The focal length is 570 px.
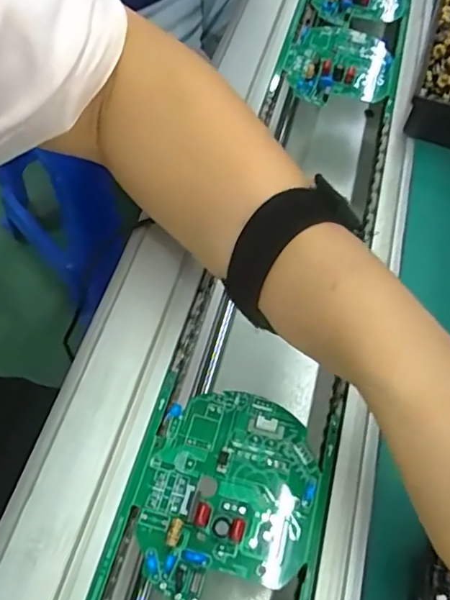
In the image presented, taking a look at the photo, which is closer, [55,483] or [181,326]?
[55,483]

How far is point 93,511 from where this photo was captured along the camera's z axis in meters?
0.265

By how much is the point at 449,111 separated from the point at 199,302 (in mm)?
202

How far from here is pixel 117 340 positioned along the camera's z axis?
0.312 meters

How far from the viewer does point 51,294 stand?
1.206 metres

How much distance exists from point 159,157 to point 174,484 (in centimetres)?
15.9

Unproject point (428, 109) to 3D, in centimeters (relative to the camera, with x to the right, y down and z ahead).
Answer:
(13.3, -12.5, 35.6)

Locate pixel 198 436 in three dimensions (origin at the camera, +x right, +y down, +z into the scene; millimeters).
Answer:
(-13, 69, 297)

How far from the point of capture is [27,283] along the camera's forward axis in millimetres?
1206

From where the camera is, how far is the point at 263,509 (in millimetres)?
279

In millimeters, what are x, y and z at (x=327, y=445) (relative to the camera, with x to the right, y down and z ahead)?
(53, 74, 294)

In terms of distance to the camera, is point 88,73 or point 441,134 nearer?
point 88,73

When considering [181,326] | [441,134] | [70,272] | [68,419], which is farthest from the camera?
[70,272]

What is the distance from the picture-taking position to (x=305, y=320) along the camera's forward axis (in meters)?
0.221

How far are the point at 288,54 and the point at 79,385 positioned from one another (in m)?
0.310

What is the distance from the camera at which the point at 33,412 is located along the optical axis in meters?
0.514

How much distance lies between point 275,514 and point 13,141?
21.9 centimetres

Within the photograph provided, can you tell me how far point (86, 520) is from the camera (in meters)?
0.264

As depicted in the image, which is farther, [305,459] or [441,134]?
[441,134]

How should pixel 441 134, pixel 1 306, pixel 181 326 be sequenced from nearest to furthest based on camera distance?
pixel 181 326
pixel 441 134
pixel 1 306

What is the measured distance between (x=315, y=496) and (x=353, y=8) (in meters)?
0.394

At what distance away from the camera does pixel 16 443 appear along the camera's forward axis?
1.654 feet

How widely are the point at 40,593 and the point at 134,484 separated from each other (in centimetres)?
5.8
